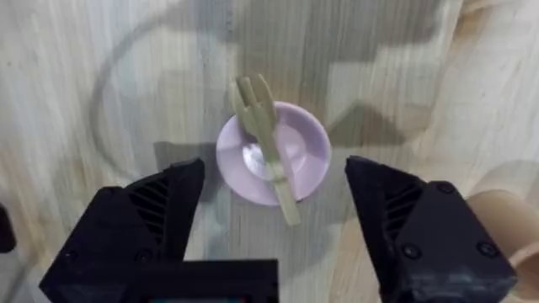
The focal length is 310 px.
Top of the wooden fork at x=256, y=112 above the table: 2 cm
